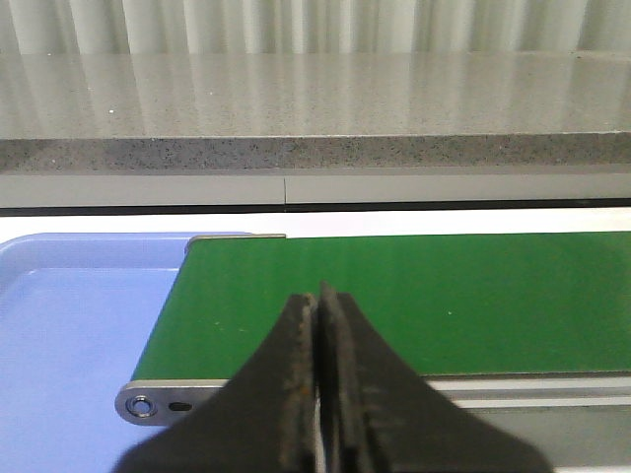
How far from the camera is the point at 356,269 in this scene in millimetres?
346

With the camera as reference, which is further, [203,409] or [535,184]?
[535,184]

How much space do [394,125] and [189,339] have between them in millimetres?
372

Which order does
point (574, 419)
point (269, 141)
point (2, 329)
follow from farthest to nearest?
1. point (269, 141)
2. point (2, 329)
3. point (574, 419)

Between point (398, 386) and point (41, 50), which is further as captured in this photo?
point (41, 50)

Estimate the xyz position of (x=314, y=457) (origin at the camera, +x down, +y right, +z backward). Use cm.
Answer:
(3.4, 0.0, -6.8)

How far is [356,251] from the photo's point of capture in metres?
0.367

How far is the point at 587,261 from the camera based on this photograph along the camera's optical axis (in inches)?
13.76

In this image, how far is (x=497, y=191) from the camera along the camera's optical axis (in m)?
0.585

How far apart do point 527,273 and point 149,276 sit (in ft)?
1.076

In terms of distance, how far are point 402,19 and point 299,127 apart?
53.4 centimetres

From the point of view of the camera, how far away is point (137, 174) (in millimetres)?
562

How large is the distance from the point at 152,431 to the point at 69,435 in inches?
2.03

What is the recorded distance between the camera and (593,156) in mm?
553

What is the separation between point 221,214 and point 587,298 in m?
0.399

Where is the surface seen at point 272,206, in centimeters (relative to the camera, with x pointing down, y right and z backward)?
(-1.0, -5.4, -59.3)

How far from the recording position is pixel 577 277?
33.2 cm

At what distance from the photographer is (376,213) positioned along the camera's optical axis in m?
0.573

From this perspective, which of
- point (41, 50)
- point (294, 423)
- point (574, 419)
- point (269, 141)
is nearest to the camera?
point (294, 423)

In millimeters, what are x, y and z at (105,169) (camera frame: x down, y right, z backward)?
(-51, -243, -559)

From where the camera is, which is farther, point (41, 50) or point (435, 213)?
point (41, 50)

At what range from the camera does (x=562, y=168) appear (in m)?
0.568

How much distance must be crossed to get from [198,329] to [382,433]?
24.8 centimetres
